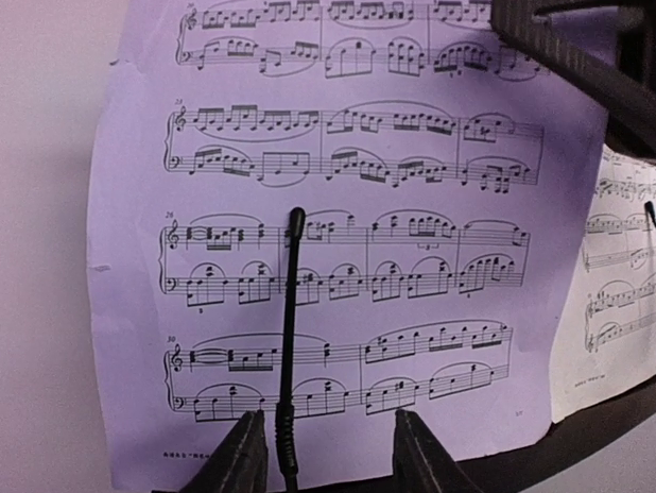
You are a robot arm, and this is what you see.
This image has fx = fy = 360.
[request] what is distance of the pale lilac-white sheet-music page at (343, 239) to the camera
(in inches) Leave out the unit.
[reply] 5.5
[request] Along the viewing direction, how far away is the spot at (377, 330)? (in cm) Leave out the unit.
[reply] 14.2
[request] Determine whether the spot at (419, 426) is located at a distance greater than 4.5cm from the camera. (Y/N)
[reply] Y
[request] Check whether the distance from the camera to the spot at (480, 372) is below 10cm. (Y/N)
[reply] N
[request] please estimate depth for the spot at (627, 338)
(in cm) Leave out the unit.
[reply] 17.1
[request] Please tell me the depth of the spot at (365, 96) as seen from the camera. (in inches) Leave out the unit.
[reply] 5.4
